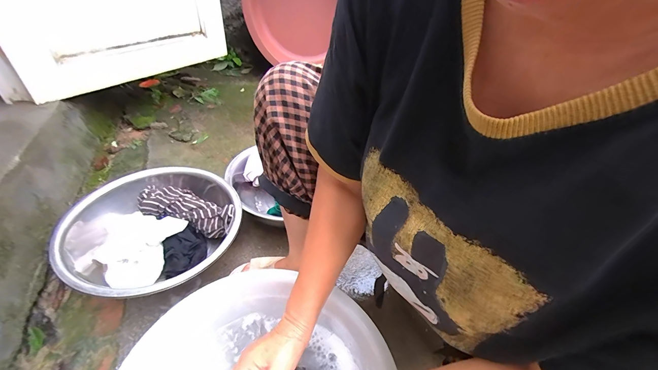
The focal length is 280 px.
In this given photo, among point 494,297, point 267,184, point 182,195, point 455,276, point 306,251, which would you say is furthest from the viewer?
point 182,195

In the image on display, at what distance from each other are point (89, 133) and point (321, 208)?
1062 millimetres

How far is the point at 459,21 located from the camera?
180 millimetres

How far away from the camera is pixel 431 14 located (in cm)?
18.7

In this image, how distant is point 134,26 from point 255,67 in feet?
2.918

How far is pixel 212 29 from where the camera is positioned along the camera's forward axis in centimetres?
123.0

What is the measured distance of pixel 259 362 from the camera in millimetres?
340

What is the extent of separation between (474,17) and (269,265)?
62.2 cm

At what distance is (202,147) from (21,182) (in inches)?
20.15

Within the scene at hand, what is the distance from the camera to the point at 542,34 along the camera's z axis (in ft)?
0.521

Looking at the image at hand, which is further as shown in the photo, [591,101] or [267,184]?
[267,184]

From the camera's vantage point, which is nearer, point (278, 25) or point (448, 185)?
point (448, 185)

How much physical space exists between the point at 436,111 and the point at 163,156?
3.546 ft

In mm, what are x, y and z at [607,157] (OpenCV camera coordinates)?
(126, -12, 129)

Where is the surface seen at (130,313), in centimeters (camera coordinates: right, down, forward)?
(-42.4, 27.5, 60.8)

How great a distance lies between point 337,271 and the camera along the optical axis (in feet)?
1.304

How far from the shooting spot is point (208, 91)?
1.458 meters

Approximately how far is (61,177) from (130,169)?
0.200 m

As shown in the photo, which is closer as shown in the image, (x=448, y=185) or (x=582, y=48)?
(x=582, y=48)

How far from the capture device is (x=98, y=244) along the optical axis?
769 millimetres

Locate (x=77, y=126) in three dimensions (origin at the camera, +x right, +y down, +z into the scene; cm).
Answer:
(-84.3, -19.5, 95.4)

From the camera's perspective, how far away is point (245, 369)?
33.9cm

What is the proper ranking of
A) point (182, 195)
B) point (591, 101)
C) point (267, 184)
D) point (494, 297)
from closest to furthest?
point (591, 101) < point (494, 297) < point (267, 184) < point (182, 195)
